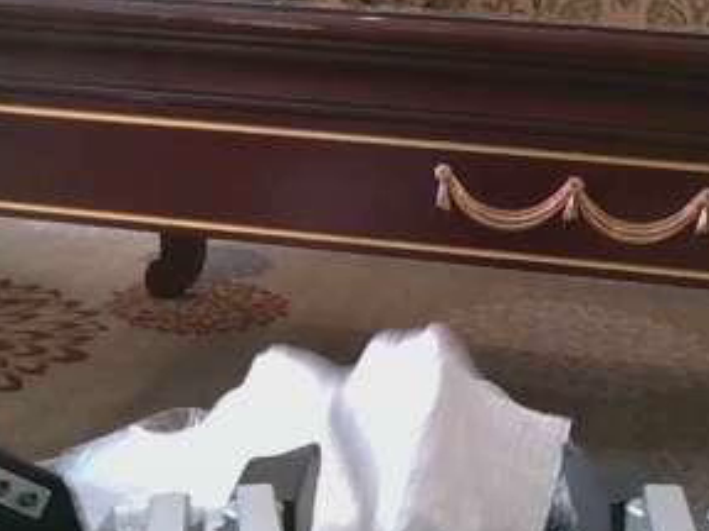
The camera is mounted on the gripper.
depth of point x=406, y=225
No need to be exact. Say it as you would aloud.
eighty-five centimetres
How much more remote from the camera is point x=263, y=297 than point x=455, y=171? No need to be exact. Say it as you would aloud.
eighty-eight centimetres
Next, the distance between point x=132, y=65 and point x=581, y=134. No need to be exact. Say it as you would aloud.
thirty-nine centimetres
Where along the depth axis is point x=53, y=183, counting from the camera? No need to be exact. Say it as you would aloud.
ninety-one centimetres
